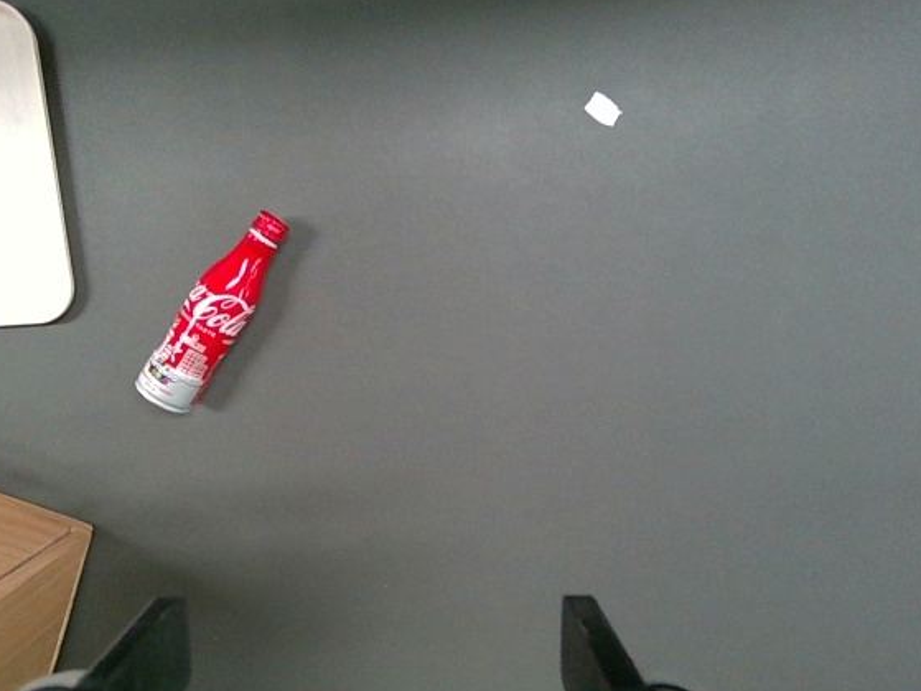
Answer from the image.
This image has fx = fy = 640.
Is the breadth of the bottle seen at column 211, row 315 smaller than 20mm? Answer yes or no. No.
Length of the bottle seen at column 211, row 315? 18.9cm.
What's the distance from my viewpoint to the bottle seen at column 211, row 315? 52.1cm.
